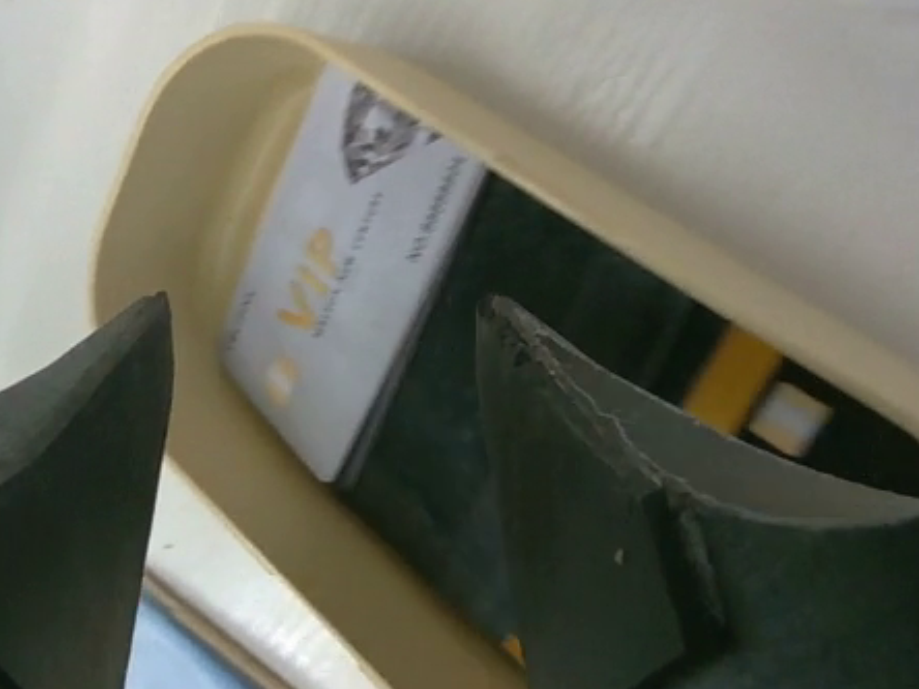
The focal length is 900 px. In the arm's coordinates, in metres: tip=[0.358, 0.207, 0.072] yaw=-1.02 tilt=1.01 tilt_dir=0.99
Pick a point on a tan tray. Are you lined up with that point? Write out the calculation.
Tan tray: pixel (234, 94)
Where the gripper would land if it went straight down: (451, 289)
Gap right in the image ~ -0.052 m
Gap up in the image ~ 0.044 m
Image right, in the arm's axes = (cos(yaw), sin(yaw)) = (cos(-1.02), sin(-1.02)) = (0.523, -0.852)
Image up, in the arm's axes = (-sin(yaw), cos(yaw)) = (0.852, 0.523)
Move = gap right * image right + gap up * image up = -0.052 * (0.523, -0.852) + 0.044 * (0.852, 0.523) = (0.010, 0.067) m
New position = tip + move = (0.358, 0.207) + (0.010, 0.067) = (0.368, 0.274) m
Length of the move = sqrt(0.010**2 + 0.067**2) = 0.068 m
Lined up (within 0.02 m)? 0.068 >= 0.02, so no
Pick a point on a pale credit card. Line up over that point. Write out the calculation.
Pale credit card: pixel (375, 187)
Where the gripper would land if it went straight down: (451, 289)
Gap right in the image ~ -0.017 m
Gap up in the image ~ 0.021 m
Image right, in the arm's axes = (cos(yaw), sin(yaw)) = (cos(-1.02), sin(-1.02)) = (0.523, -0.852)
Image up, in the arm's axes = (-sin(yaw), cos(yaw)) = (0.852, 0.523)
Move = gap right * image right + gap up * image up = -0.017 * (0.523, -0.852) + 0.021 * (0.852, 0.523) = (0.009, 0.025) m
New position = tip + move = (0.358, 0.207) + (0.009, 0.025) = (0.367, 0.232) m
Length of the move = sqrt(0.009**2 + 0.025**2) = 0.027 m
Already lined up (within 0.02 m)? 0.027 >= 0.02, so no
